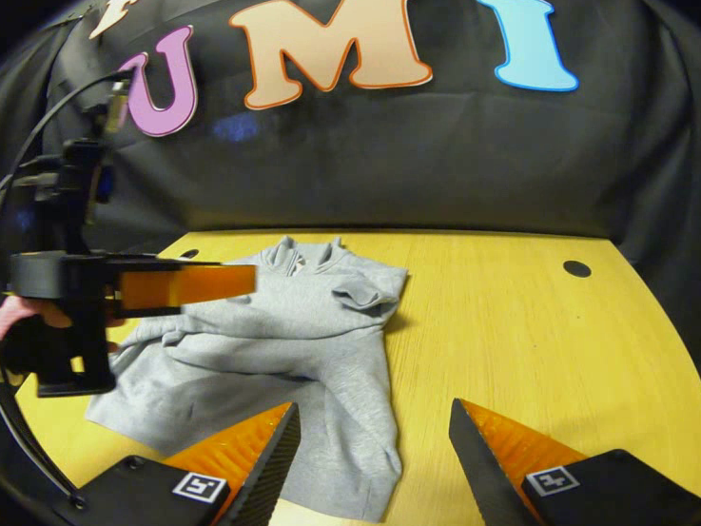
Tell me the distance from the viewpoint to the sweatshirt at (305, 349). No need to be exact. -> 34 cm
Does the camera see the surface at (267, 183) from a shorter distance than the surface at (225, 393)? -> no
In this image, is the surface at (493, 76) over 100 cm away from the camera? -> no
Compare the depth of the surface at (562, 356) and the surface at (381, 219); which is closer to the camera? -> the surface at (562, 356)
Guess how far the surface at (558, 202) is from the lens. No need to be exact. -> 51 cm
